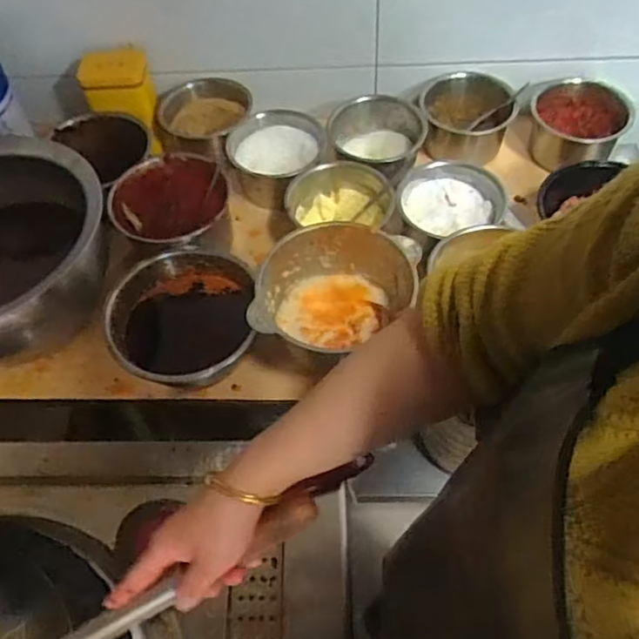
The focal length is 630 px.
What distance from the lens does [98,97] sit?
91.3 cm

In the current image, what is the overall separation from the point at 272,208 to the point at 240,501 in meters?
0.521

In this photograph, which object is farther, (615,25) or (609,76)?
(615,25)

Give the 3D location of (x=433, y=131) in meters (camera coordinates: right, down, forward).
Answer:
(0.155, -0.255, 0.856)

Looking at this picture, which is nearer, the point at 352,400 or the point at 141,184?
the point at 352,400

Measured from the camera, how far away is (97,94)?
2.974 ft

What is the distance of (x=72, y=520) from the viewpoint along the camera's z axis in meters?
0.754

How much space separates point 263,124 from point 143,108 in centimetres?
18.6

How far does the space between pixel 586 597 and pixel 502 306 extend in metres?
0.177

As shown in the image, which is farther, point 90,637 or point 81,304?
point 81,304

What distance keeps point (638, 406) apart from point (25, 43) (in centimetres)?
107.4

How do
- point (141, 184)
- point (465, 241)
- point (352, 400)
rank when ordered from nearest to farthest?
point (352, 400), point (465, 241), point (141, 184)

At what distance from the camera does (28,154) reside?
2.497 ft

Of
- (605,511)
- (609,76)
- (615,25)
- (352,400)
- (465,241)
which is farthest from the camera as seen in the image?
(615,25)

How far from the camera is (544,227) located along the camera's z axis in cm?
37.5

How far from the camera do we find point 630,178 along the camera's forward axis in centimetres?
30.0

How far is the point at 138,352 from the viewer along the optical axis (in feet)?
2.577

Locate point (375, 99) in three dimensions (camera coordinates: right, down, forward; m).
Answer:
(0.080, -0.315, 0.905)

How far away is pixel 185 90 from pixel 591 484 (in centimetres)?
85.6

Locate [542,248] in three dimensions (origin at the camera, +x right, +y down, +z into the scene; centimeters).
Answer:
(12.8, -4.1, 36.3)

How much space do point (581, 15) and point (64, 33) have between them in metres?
0.851

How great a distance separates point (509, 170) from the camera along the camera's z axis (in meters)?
0.934

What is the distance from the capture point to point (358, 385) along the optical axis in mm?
461
